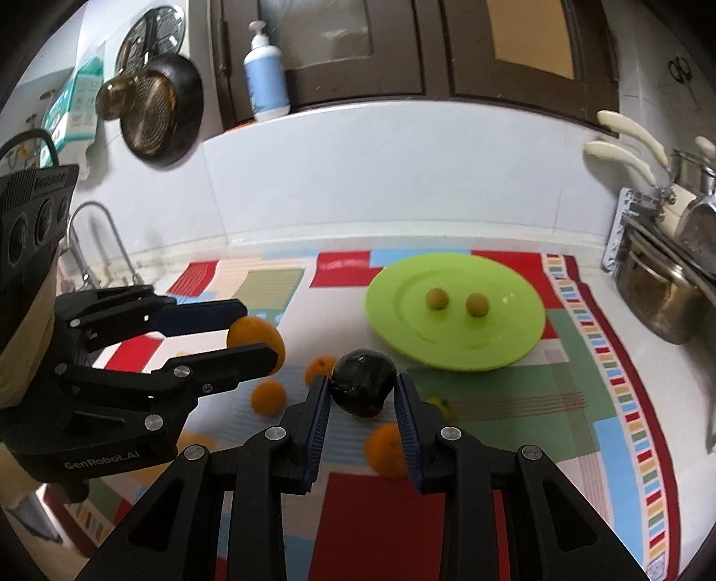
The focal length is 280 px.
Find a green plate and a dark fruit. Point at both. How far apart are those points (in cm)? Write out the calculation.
Green plate: pixel (451, 339), depth ≈ 28.2 cm
Dark fruit: pixel (361, 382), depth ≈ 10.7 cm
Gap across the image ≈ 9.5 cm
Depth gap = 28.2 − 10.7 = 17.5 cm
Distance = √(gap across the image² + depth gap²) = √(9.5² + 17.5²) = 19.9 cm
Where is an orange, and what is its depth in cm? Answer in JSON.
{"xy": [384, 450], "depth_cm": 17.1}
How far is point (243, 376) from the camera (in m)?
0.109
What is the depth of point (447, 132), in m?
0.314
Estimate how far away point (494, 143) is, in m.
0.309
